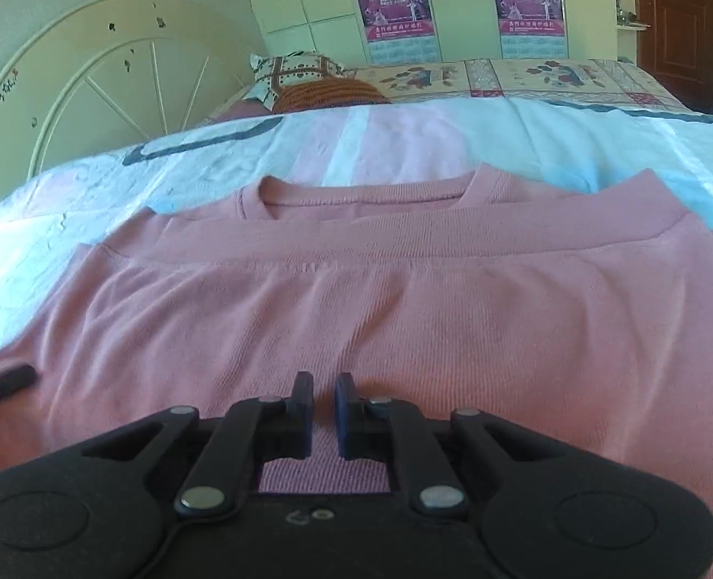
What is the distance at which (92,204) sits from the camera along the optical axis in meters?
0.412

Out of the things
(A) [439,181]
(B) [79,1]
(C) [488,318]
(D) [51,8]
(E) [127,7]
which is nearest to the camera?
(C) [488,318]

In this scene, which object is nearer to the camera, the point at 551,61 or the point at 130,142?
the point at 130,142

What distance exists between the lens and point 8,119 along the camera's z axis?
681 millimetres

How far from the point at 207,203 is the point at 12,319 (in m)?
0.230

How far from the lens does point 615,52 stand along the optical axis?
5.485 ft

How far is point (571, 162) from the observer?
27.4cm

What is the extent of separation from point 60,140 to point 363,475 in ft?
3.960

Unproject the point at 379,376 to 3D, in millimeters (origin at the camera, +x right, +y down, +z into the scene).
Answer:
(10, 36, 168)

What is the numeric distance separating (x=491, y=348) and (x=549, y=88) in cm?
138.0

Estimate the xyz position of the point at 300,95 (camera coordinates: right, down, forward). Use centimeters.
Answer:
(-17.0, -62.2, 118.5)

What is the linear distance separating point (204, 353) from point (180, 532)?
0.163 m

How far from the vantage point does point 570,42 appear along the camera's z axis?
5.617 feet

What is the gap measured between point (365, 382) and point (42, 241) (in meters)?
0.446

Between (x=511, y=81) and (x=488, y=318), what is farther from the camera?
(x=511, y=81)

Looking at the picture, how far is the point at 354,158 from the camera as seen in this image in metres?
0.342

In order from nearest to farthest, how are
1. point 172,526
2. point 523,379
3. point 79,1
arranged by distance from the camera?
point 172,526 → point 523,379 → point 79,1

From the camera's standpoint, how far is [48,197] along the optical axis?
479 mm

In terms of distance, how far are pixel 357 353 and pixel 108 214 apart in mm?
356

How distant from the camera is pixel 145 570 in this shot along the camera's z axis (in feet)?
0.124

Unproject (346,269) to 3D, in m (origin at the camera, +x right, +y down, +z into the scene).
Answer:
(-0.006, -0.011, 0.230)

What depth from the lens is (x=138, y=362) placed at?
7.93 inches

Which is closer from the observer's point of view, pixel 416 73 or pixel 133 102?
pixel 133 102
